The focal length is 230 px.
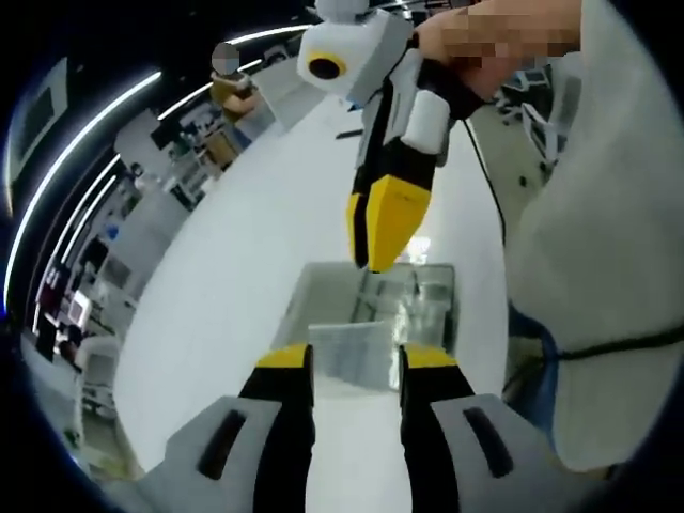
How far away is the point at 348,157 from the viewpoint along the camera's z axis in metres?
0.610

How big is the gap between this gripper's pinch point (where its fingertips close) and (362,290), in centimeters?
16.9

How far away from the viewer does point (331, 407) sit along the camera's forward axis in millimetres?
248

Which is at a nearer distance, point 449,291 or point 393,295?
point 449,291

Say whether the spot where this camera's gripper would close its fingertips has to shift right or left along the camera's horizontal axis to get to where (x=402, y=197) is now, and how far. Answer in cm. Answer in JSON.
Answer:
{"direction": "right", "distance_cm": 2.7}

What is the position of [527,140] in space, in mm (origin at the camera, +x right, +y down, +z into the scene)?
(1651, -1022, 1466)

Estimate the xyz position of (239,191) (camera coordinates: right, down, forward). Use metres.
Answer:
(-0.423, -0.217, 0.766)

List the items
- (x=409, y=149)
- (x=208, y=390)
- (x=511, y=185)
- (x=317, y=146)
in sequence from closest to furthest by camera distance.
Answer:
(x=409, y=149)
(x=208, y=390)
(x=317, y=146)
(x=511, y=185)

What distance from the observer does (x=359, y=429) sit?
0.721 ft

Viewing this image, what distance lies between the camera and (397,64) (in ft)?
0.352

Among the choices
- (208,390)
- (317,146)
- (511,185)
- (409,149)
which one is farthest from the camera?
(511,185)

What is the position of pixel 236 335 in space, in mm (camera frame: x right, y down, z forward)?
(-220, 164, 373)

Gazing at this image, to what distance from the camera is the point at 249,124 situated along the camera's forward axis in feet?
4.025

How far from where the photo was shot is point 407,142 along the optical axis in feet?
0.318

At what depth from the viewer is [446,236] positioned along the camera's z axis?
34.8 centimetres

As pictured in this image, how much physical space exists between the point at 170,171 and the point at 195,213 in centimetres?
216.4

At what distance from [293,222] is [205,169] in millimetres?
2835

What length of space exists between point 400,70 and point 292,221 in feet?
1.467

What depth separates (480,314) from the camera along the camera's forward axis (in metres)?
0.256

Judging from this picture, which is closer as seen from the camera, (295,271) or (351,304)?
(351,304)

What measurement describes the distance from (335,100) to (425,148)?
53.08 inches

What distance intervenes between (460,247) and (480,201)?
0.113 meters

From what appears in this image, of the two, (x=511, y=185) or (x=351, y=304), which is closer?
(x=351, y=304)

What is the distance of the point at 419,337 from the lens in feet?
0.892

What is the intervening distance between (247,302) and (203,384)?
0.208 m

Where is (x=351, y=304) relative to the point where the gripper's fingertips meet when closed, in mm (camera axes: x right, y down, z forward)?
(2, 27, 193)

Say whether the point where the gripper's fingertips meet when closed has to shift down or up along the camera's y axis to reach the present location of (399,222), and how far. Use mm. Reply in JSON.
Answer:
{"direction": "up", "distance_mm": 63}
